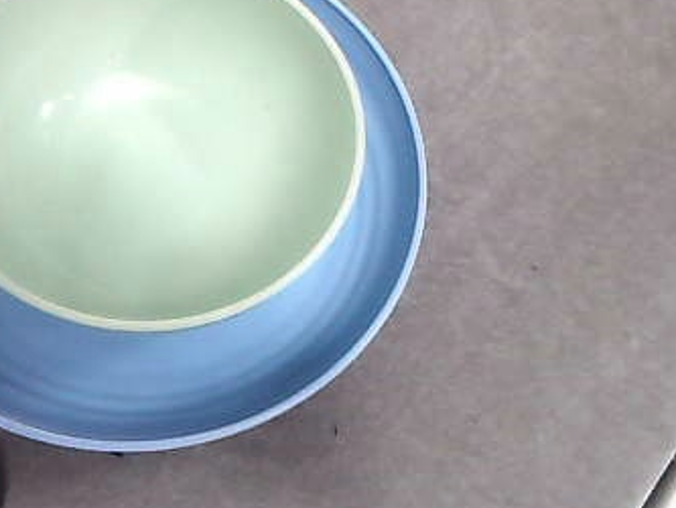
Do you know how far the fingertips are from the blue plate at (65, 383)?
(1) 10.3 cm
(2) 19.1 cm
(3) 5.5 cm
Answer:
(2)
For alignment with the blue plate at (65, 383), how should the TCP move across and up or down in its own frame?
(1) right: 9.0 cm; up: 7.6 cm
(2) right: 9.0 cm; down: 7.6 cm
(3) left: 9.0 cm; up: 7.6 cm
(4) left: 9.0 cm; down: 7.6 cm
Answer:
(4)
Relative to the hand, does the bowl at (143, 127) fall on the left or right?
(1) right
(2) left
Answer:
(2)
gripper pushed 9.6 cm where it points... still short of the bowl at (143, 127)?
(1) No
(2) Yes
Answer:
(2)
